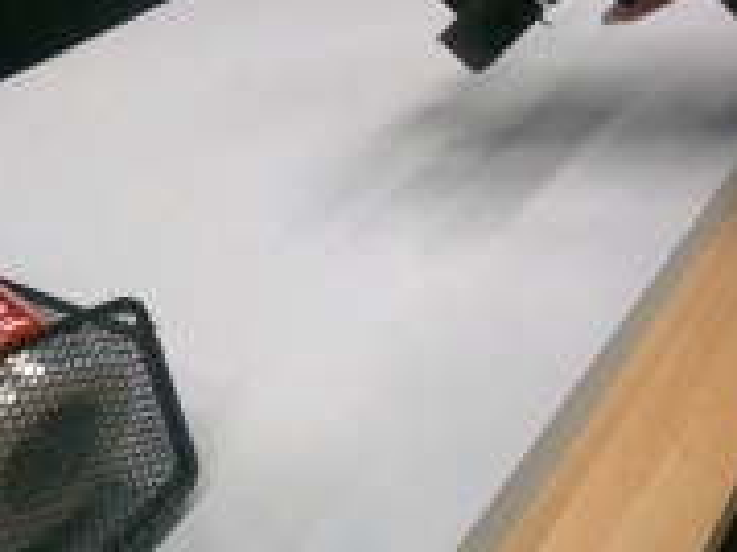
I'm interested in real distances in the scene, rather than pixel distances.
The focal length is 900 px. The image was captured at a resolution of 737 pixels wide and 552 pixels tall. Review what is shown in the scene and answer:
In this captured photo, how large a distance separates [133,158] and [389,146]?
0.475 ft

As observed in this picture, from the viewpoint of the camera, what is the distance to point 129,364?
0.242 metres

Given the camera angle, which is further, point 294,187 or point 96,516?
point 294,187

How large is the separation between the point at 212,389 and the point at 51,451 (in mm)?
96

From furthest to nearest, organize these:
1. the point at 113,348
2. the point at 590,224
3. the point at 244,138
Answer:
the point at 244,138 > the point at 590,224 > the point at 113,348

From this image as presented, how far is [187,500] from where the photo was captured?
0.896 feet

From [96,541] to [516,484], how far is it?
0.393 ft

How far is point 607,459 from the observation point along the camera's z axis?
0.942 ft

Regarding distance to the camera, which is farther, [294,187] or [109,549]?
[294,187]

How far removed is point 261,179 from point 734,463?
0.845 ft

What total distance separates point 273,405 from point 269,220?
126 millimetres

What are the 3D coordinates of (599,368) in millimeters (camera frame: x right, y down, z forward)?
(77, 31, 303)

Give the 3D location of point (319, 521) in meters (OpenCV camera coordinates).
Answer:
(-0.014, 0.070, 0.260)

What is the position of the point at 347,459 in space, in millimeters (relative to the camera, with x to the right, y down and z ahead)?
(-7, 56, 278)

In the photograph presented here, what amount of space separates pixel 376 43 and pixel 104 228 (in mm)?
245

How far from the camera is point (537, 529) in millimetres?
269

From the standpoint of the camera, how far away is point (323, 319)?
0.340m

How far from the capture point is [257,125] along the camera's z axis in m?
0.504

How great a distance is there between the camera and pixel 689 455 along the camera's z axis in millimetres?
284

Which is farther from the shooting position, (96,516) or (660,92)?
(660,92)

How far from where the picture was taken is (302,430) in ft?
0.955

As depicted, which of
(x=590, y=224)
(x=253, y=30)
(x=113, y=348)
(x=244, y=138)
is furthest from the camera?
(x=253, y=30)

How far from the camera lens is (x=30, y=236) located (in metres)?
0.430
